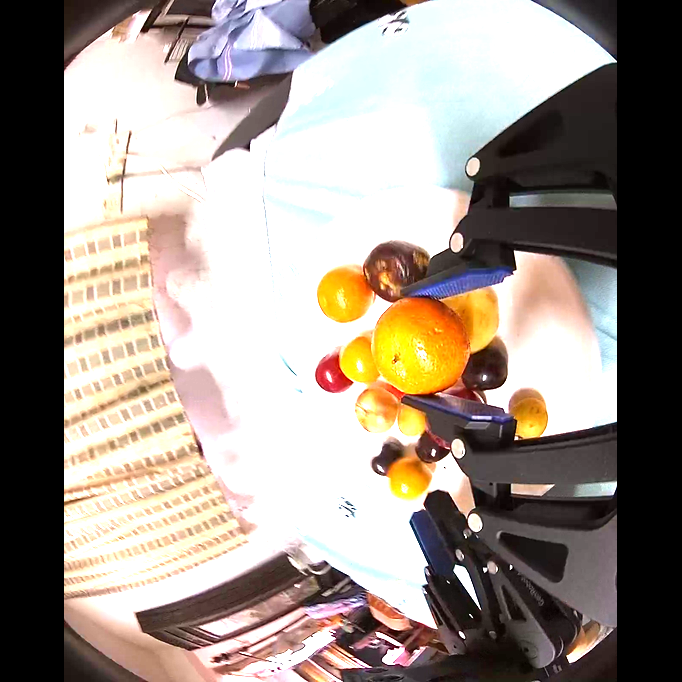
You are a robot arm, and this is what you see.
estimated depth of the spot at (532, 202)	3.9 inches
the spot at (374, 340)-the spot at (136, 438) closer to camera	The spot at (374, 340)
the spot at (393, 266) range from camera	6.3 inches
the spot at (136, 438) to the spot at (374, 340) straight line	33.1 inches
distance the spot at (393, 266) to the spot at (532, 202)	3.8 inches
